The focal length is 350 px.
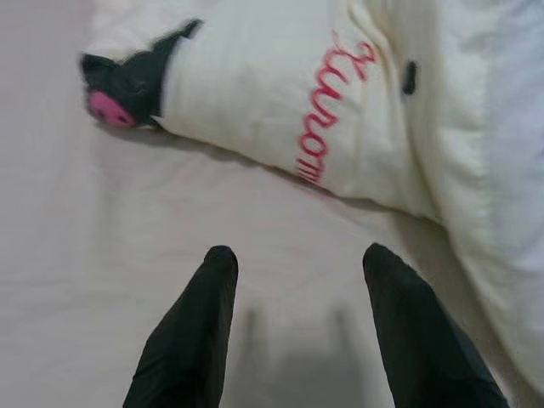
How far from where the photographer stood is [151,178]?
0.291 metres

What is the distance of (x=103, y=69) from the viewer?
0.951 ft

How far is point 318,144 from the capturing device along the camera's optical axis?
24.6 cm

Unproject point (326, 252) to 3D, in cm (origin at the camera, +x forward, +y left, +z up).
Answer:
(24.5, -3.6, -3.3)

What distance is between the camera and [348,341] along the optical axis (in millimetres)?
208

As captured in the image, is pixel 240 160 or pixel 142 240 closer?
pixel 142 240

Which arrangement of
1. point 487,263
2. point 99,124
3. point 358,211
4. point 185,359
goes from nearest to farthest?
point 185,359
point 487,263
point 358,211
point 99,124

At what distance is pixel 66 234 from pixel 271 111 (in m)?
0.178

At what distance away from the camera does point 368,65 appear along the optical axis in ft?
0.781

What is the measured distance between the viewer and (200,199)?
0.907 ft

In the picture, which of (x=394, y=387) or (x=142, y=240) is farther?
(x=142, y=240)

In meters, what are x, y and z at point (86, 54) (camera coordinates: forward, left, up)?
(0.313, 0.171, 0.136)

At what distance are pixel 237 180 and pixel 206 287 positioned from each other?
0.211 metres

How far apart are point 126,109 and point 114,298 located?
151 millimetres

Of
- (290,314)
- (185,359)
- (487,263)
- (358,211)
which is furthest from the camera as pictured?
(358,211)

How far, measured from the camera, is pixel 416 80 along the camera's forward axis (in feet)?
0.733

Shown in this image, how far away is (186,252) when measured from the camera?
248 mm

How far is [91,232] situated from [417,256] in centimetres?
23.8

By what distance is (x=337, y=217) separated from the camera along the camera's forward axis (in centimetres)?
26.2

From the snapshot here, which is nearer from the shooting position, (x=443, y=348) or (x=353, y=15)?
(x=443, y=348)

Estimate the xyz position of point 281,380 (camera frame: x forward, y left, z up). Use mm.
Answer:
(196, -4, -99)

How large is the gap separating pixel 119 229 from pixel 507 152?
9.87 inches

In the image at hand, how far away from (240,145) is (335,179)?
81 millimetres
